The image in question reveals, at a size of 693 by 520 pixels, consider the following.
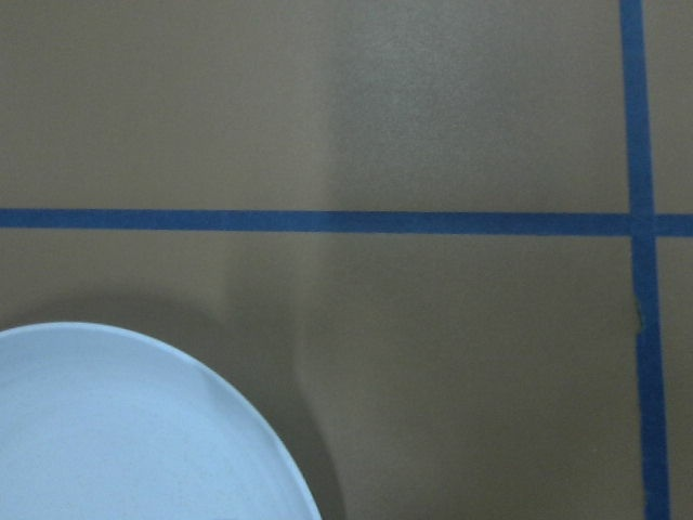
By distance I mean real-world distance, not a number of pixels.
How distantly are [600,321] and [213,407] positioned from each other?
6.47 inches

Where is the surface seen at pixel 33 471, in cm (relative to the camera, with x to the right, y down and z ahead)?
(-13.9, 9.5, 22.1)

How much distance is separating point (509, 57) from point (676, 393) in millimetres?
160

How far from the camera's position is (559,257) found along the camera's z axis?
21.4 centimetres

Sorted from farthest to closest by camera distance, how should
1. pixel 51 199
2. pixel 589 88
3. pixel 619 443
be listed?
pixel 51 199
pixel 589 88
pixel 619 443

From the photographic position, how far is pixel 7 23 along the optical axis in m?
0.264

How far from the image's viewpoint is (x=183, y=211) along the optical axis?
236 millimetres

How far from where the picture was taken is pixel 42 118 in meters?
0.252

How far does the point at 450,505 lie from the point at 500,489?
21 millimetres

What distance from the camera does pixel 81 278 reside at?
0.778 ft

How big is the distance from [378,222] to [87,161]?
14.7 centimetres

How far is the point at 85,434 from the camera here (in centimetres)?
22.1

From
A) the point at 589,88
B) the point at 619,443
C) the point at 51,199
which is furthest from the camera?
the point at 51,199

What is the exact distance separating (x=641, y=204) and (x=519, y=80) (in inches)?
3.00

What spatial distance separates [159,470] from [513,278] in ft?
0.568

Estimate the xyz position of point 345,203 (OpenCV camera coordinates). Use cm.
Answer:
(-0.1, -2.5, 22.8)

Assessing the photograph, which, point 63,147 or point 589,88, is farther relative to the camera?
point 63,147

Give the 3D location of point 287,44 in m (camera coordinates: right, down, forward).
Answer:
(-0.029, -0.104, 0.243)

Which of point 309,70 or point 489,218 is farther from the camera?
point 309,70

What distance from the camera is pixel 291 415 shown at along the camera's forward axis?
0.217m

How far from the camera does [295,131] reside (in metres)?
0.236

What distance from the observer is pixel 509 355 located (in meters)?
0.210

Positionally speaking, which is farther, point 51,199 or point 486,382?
point 51,199
